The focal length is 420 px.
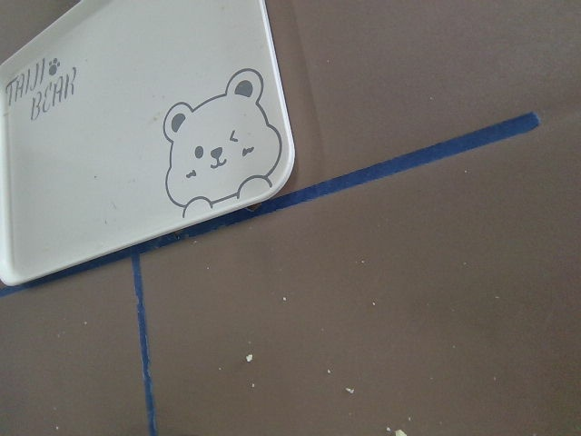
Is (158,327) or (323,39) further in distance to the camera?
(158,327)

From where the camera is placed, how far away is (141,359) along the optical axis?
0.361 metres

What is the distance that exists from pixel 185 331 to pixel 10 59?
0.417 metres

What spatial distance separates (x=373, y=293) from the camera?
10.55 inches

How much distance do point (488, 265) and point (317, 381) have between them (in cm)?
13.2

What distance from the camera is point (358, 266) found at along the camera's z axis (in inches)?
10.82

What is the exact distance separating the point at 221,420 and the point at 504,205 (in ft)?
0.811

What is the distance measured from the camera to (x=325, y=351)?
280mm

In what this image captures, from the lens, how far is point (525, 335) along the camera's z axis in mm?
226

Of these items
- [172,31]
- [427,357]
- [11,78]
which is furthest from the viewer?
[11,78]

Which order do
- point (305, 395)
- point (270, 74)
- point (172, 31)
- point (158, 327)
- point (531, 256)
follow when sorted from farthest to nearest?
point (172, 31) → point (158, 327) → point (270, 74) → point (305, 395) → point (531, 256)

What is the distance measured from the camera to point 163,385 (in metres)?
0.345

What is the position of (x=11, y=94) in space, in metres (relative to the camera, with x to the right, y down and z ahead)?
(-0.339, -0.147, 0.506)

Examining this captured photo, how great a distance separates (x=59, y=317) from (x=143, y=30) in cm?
29.4

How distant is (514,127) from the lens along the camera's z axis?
23.8 cm

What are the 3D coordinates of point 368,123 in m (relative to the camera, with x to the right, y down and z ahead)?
(0.051, -0.063, 0.281)

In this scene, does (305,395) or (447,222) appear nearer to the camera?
(447,222)

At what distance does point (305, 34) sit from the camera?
31.1 cm

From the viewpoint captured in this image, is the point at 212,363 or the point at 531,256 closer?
the point at 531,256

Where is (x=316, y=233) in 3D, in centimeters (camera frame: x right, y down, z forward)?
(1.7, 1.2, 29.2)

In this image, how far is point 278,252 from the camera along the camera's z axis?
30.5cm

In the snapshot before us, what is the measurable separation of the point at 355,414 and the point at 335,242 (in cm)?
11.0

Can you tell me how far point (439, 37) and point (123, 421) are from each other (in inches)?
15.30
